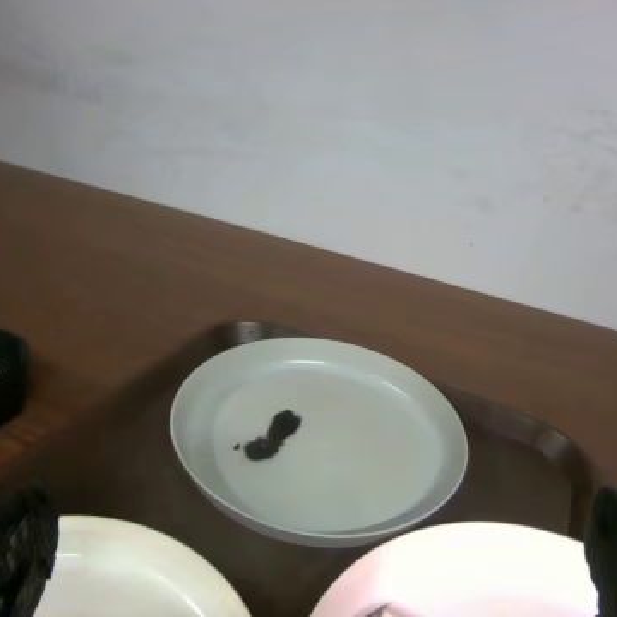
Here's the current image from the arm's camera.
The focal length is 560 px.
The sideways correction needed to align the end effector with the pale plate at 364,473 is 2.7 cm right.
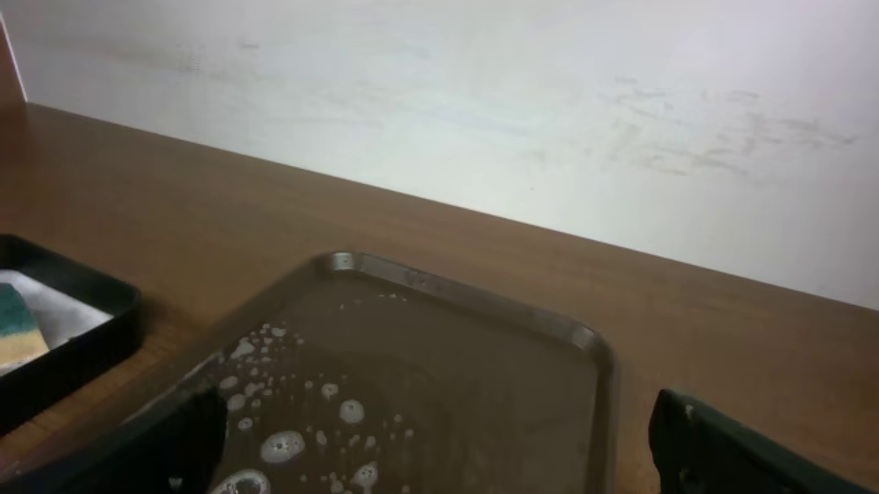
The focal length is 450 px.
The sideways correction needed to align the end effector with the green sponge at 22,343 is 27.9 cm left.
